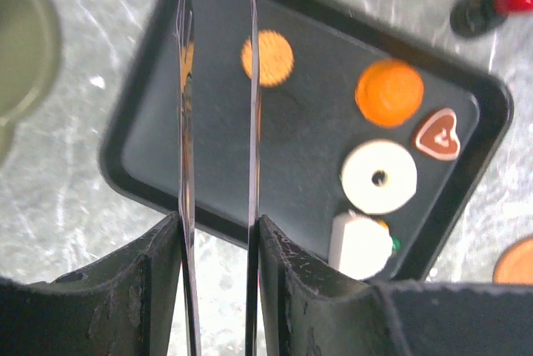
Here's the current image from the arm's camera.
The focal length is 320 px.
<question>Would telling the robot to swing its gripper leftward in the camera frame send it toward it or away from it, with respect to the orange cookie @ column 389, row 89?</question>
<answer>away from it</answer>
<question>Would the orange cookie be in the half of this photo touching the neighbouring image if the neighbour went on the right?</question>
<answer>yes</answer>
